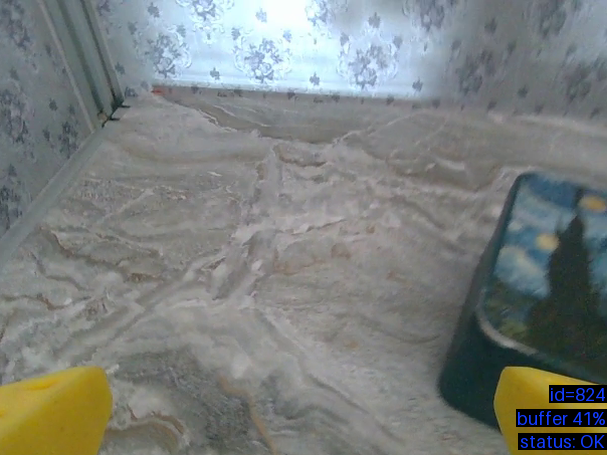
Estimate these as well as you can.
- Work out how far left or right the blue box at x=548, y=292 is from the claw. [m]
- right by 0.108 m
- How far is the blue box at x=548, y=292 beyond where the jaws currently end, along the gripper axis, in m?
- 0.074 m
